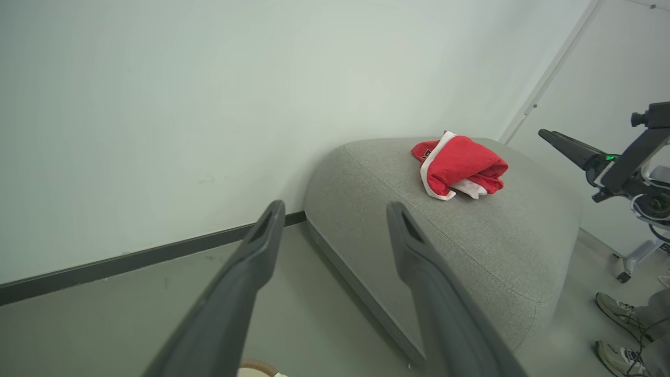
Quick one: depth of pixel x=357, y=148, in cm? Roughly is fine.
Answer: 61 centimeters.
Give me the depth of pixel x=537, y=264. (Unit: cm) Roughly is fine.
Answer: 45 centimeters.
camera to pixel x=335, y=97 distance pls
(Unit: cm) Roughly is fine.
Answer: 59 centimeters.
which one closer to camera, pixel x=577, y=265 or pixel x=439, y=306?
Answer: Pixel x=439, y=306.
which is nearer, pixel x=247, y=77 or pixel x=526, y=36
Answer: Pixel x=247, y=77.
